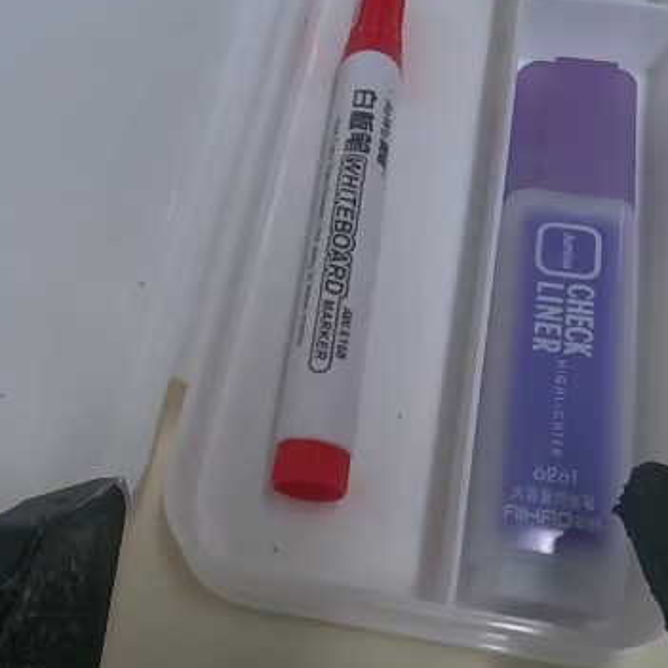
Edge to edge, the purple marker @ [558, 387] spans 2.8 centimetres.
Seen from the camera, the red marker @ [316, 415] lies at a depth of 13.3 centimetres.
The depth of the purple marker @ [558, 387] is 12.9 centimetres.
